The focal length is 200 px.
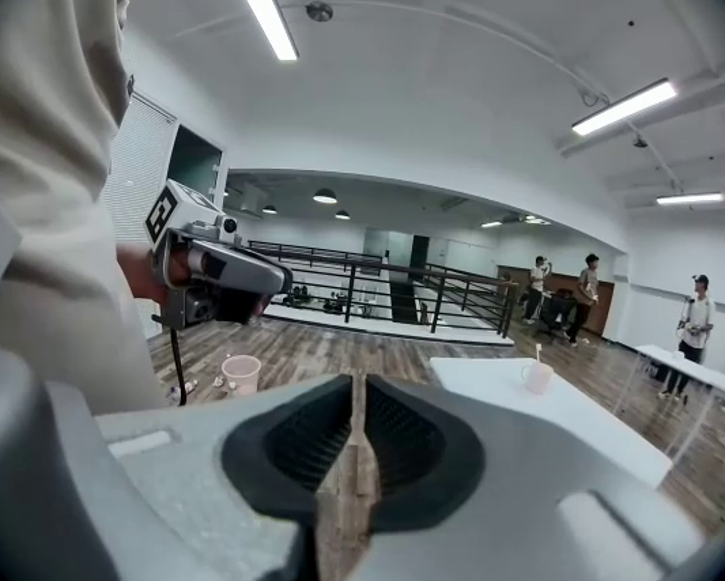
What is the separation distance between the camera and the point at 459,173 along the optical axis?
2421 millimetres

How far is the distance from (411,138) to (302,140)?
1.484 meters

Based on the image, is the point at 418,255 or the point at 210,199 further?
the point at 418,255

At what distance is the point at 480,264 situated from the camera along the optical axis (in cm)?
737.7

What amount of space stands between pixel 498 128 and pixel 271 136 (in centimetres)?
335.1

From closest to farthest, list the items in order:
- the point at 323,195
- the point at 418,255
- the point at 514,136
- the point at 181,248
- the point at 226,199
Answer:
the point at 181,248
the point at 514,136
the point at 323,195
the point at 226,199
the point at 418,255

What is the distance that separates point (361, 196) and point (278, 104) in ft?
16.033

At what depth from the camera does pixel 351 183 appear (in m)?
6.620

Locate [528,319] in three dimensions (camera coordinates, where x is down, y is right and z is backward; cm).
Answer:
(80.4, 427.6, -448.6)

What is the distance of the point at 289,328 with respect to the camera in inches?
102.05

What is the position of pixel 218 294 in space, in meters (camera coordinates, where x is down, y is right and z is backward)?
(0.007, -0.158, -0.199)

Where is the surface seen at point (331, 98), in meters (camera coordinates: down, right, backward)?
(-2.634, -0.431, -2.138)

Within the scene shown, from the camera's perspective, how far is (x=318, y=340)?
2.412 meters

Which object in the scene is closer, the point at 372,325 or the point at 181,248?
the point at 181,248

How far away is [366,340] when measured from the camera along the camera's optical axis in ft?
8.610

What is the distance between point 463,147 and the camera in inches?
91.21

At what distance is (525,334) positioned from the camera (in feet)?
11.685

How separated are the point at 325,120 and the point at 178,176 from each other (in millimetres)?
2285

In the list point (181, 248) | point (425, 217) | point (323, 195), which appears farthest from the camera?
point (425, 217)

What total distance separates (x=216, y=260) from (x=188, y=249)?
0.144 ft

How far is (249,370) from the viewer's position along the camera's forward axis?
141.5cm

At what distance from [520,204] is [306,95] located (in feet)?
11.588

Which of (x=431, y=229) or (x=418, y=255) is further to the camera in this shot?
(x=418, y=255)
